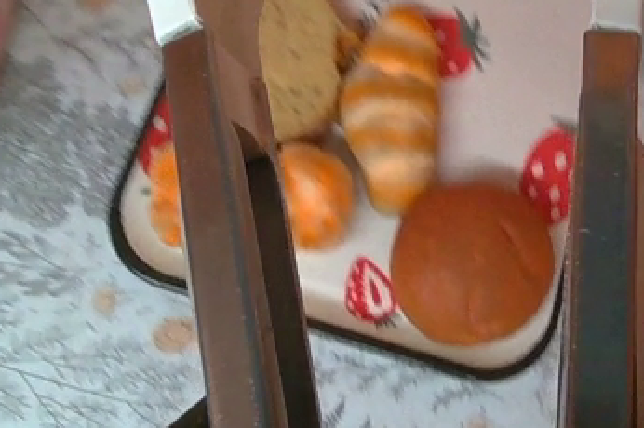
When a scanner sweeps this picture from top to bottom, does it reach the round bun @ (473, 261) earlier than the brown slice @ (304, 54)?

no

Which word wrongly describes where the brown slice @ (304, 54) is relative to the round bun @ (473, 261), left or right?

right

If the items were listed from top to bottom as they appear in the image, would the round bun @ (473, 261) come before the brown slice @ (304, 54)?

no

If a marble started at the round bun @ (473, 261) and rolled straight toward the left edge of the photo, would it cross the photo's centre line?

yes

